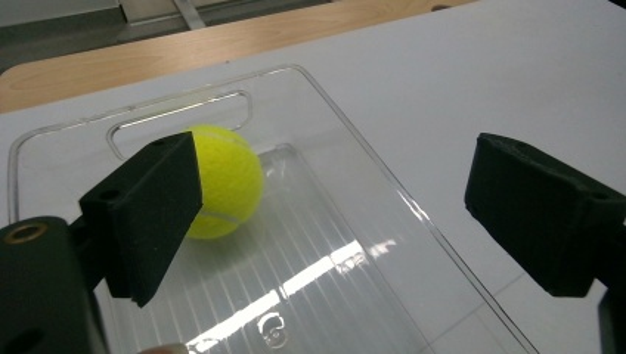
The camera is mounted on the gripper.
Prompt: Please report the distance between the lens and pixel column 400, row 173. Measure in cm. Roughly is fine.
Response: 26

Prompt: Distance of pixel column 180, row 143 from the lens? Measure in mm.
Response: 89

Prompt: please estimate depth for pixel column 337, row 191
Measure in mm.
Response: 242

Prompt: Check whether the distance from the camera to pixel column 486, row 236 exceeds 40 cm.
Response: No

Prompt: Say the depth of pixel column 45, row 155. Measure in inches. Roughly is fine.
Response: 8

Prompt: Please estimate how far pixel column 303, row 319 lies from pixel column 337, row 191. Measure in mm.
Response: 94

